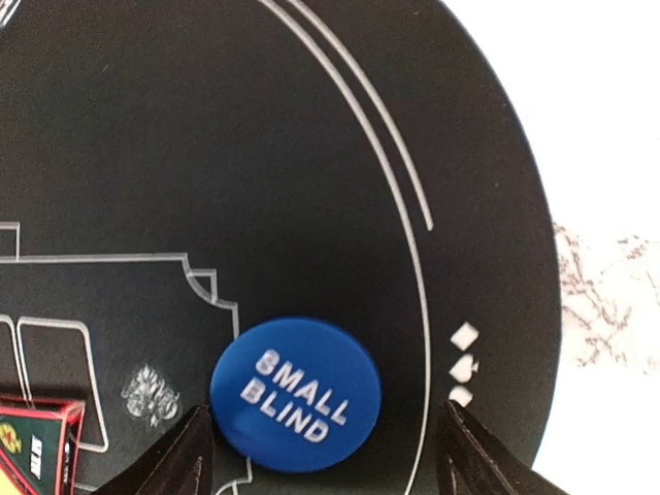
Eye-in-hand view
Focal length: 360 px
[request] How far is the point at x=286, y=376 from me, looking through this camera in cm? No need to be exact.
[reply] From the viewpoint of this photo, the point at x=286, y=376 is 9cm away.
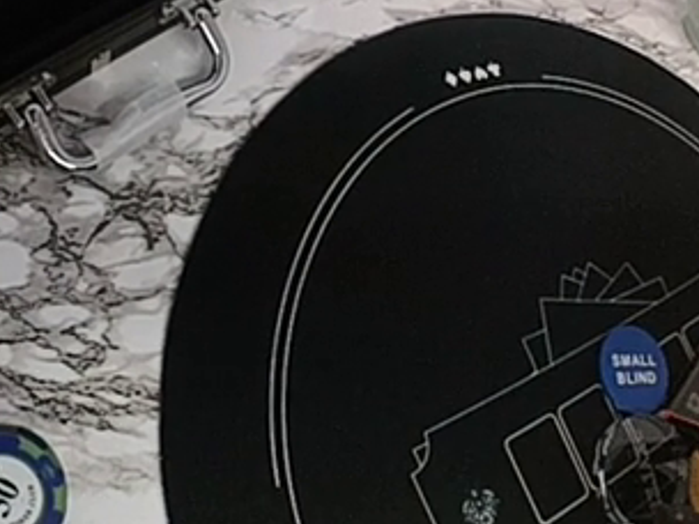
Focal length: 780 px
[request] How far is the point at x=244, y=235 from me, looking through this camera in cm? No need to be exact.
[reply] From the viewpoint of this photo, the point at x=244, y=235 is 34cm away.
